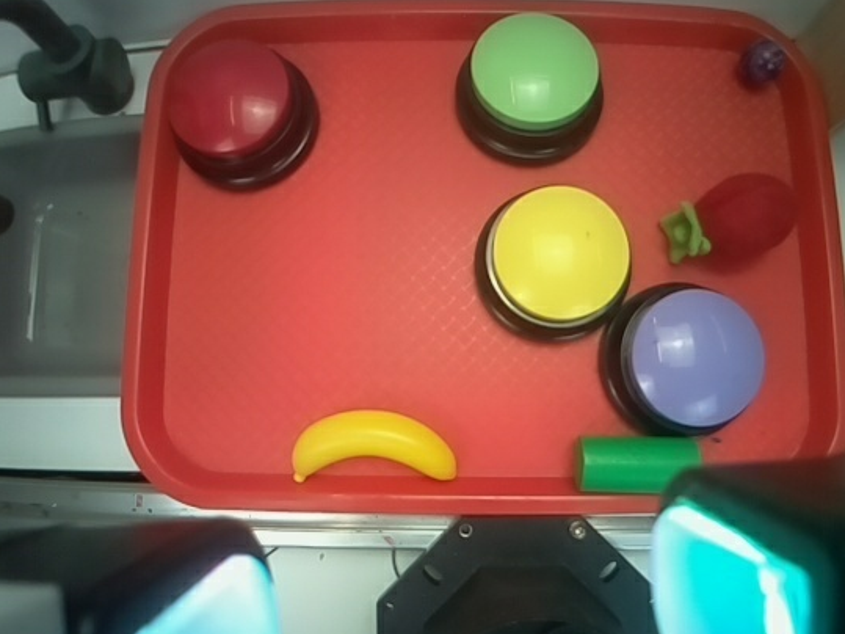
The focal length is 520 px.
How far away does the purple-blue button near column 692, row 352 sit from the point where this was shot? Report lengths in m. approximately 0.260 m
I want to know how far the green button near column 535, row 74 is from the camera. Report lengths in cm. approximately 27.2 cm
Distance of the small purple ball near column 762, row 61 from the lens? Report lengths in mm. approximately 291 mm
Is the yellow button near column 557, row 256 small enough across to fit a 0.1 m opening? yes
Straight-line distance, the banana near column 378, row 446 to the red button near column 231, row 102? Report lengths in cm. approximately 20.0 cm
